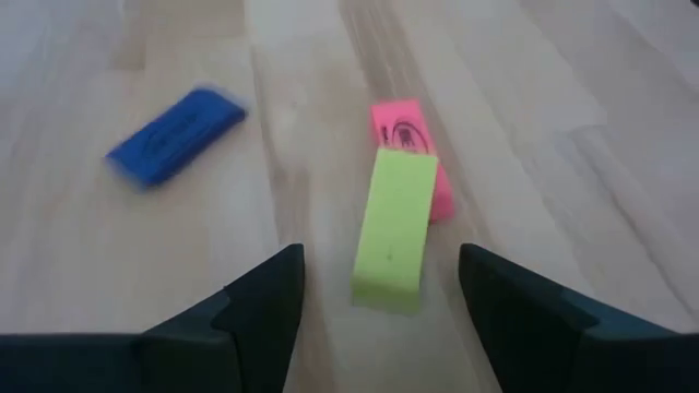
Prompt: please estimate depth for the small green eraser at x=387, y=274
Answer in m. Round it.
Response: The small green eraser at x=387, y=274 sits about 0.10 meters away.

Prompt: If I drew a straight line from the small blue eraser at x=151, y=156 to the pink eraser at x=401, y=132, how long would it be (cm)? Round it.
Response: Around 9 centimeters, point to point.

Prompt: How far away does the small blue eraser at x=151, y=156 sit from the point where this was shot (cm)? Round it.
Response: I'd say 13 centimeters.

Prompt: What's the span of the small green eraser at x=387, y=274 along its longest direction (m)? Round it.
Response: Approximately 0.05 meters.

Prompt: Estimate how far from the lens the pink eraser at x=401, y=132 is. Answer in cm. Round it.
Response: Looks like 13 centimeters.

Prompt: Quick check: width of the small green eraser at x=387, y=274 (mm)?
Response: 19 millimeters, roughly.

